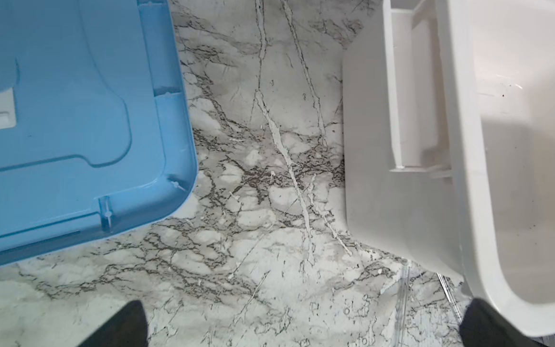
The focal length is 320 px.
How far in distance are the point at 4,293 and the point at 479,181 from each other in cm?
29.7

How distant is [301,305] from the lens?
0.291 meters

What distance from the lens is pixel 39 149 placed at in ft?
0.794

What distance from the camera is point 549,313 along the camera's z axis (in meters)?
0.146

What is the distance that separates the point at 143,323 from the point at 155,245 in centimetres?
17.2

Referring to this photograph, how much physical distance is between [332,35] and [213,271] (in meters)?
0.243

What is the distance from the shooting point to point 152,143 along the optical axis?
10.33 inches

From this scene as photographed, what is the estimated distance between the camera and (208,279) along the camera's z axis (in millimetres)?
272

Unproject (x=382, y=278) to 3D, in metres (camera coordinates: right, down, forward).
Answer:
(0.103, 0.094, 0.316)

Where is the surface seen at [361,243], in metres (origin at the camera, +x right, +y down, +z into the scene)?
(0.083, 0.062, 0.313)

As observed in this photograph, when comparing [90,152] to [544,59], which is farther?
[544,59]

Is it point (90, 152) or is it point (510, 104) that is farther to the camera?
point (510, 104)

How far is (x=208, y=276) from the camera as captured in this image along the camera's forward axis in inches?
10.72

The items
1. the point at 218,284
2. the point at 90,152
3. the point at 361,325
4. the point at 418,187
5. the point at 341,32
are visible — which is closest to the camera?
the point at 418,187

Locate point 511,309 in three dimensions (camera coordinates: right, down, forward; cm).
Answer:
(10.3, 5.5, 14.0)

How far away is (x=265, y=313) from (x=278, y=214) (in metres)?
0.076

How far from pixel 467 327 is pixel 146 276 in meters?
0.228

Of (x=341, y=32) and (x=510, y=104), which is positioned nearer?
(x=341, y=32)

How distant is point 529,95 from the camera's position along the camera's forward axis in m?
0.388

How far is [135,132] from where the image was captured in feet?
0.850

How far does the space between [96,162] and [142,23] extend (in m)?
0.113

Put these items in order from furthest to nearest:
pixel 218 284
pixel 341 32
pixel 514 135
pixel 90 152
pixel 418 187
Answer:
pixel 514 135
pixel 341 32
pixel 218 284
pixel 90 152
pixel 418 187

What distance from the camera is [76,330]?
0.246 metres
